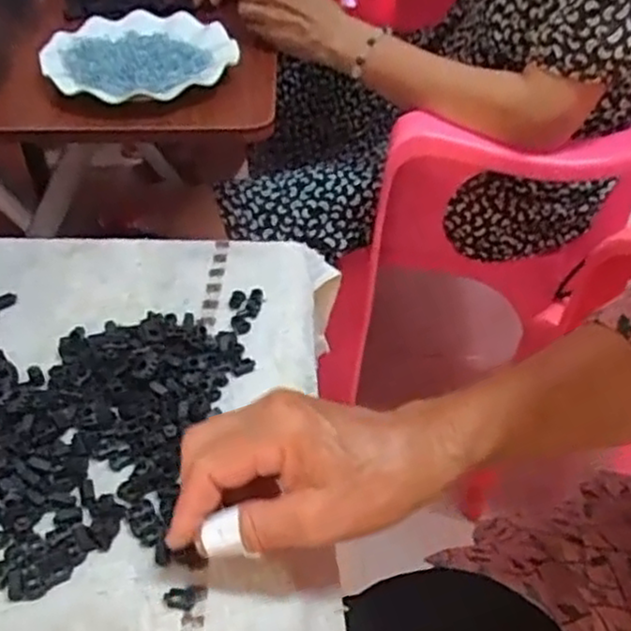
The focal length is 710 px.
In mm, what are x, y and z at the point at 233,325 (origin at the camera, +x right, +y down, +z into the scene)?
(-58, 8, 499)

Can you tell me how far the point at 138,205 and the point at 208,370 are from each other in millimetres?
1086

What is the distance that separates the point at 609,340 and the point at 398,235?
0.451m

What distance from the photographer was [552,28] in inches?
26.14

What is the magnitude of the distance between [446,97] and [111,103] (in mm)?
322

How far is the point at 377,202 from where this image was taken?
2.664ft

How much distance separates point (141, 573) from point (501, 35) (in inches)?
25.13

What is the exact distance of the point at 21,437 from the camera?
41.0 cm

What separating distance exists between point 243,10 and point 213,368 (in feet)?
1.515

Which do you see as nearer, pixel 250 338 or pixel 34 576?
pixel 34 576

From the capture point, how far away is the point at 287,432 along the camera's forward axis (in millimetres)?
314

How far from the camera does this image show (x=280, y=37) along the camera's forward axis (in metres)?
0.758

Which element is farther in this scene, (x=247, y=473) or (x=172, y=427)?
(x=172, y=427)

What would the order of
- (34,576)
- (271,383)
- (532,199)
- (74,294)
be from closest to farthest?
(34,576)
(271,383)
(74,294)
(532,199)

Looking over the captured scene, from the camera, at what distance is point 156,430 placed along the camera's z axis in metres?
0.417

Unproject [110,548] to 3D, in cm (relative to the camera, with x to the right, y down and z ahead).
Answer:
(-11.1, 12.7, 37.1)

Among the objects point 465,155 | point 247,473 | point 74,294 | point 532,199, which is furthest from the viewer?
point 532,199

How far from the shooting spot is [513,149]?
71.0 cm

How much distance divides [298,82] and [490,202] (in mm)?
402

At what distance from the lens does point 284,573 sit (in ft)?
1.189

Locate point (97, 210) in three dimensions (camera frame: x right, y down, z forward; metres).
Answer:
(-0.431, -0.205, 1.406)

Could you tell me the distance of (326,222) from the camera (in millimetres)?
816

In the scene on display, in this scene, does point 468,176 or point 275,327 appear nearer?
point 275,327
